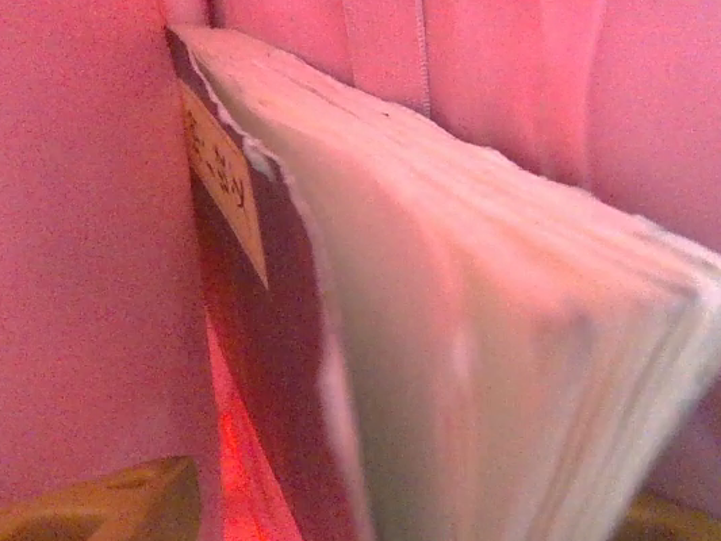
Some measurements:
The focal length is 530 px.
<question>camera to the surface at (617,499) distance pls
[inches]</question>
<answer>roughly 2.2 in</answer>
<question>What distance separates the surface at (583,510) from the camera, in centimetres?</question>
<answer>roughly 5.5 cm</answer>
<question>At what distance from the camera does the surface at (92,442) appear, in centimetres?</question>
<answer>roughly 9.4 cm</answer>
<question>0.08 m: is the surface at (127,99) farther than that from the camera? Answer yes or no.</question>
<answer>yes</answer>
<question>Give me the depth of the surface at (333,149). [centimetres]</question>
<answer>roughly 7.6 cm</answer>
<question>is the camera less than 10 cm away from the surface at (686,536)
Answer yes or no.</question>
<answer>yes</answer>
